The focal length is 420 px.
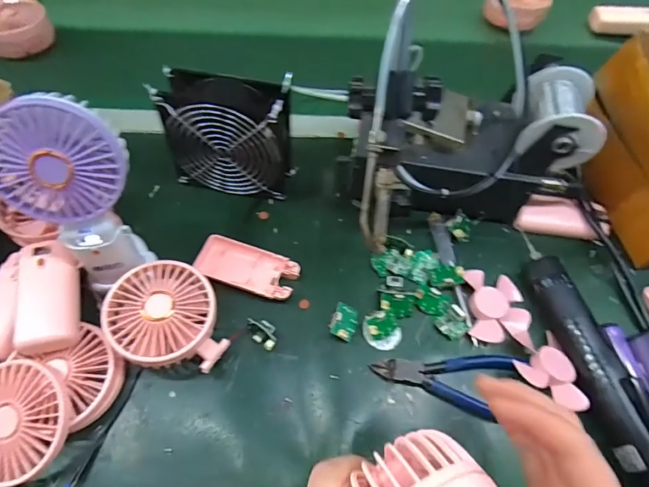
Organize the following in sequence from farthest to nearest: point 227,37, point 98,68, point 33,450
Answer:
point 227,37
point 98,68
point 33,450

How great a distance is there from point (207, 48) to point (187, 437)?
61.5 centimetres

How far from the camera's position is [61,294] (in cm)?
34.4

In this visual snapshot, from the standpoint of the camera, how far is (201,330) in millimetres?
344

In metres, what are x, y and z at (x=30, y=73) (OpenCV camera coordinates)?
(-0.421, -0.243, 0.587)

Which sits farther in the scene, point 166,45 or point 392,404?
point 166,45

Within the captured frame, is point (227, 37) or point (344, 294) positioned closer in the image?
point (344, 294)

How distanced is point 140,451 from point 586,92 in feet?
1.581

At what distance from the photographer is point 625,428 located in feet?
1.087

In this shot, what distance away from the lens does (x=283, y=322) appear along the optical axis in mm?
390

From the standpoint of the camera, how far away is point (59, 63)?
60.6cm

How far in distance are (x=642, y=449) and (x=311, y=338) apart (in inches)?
10.40

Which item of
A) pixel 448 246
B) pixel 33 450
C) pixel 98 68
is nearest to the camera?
pixel 33 450

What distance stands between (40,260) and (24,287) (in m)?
0.025

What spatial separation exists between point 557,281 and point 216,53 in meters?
0.624

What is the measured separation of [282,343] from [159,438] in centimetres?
12.3

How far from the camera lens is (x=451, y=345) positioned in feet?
1.259

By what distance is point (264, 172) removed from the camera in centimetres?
43.2

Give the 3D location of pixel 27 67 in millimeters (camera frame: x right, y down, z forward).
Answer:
(-422, -249, 581)

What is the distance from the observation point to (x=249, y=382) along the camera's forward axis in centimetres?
36.1

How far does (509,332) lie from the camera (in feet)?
1.273

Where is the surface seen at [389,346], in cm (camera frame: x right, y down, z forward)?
(5.8, 9.3, 38.2)
